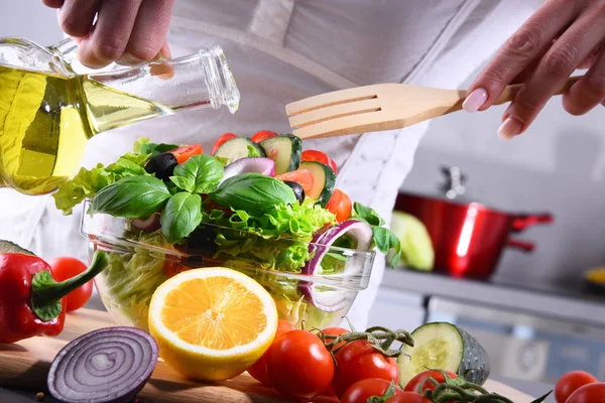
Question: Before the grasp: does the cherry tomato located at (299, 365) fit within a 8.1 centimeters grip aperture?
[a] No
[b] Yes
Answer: b

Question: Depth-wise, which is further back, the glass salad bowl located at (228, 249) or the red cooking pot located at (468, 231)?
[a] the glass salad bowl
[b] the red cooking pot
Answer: b

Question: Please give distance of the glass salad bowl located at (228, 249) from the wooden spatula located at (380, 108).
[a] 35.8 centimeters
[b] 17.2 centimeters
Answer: b

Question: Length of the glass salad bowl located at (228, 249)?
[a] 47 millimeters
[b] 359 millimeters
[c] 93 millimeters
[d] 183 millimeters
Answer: d

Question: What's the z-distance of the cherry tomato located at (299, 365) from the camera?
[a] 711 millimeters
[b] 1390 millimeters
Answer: a

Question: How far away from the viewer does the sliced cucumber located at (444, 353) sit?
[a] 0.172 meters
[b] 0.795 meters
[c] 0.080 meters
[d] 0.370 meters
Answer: b

